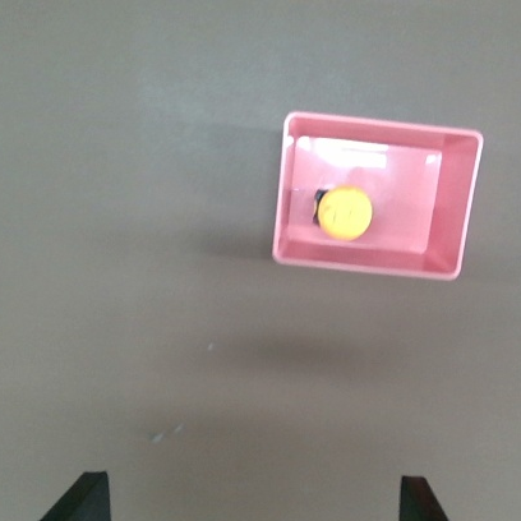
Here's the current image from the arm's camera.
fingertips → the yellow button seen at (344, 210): 24 cm.
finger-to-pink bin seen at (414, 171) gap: 34 cm.
